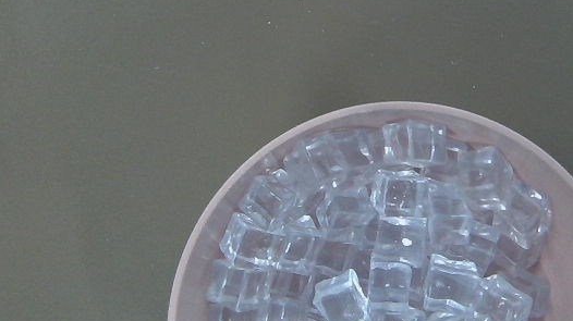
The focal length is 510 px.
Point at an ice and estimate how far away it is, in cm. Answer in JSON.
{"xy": [340, 299], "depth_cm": 25.1}
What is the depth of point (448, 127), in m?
0.232
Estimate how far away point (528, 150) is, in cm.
21.9
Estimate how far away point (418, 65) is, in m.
0.316
